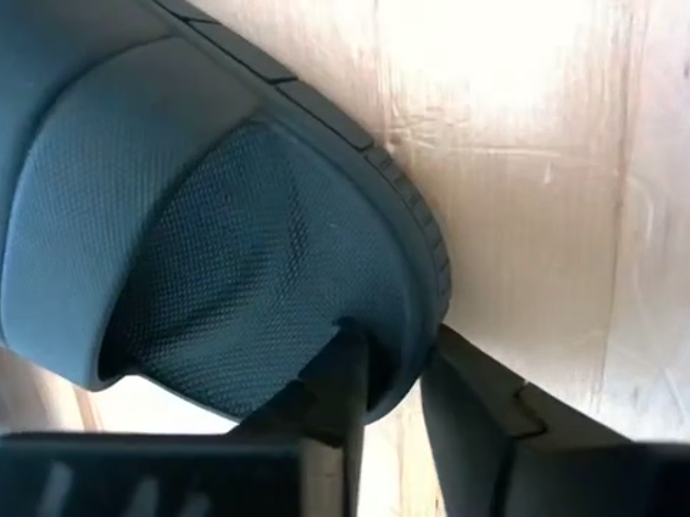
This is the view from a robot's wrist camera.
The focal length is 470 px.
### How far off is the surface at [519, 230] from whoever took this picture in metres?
0.087 meters

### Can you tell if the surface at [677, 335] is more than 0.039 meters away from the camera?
yes

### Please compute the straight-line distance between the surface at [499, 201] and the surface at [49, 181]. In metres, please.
0.084 meters

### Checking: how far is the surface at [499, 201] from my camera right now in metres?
0.087 meters

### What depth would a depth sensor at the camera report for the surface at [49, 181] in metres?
0.085 meters

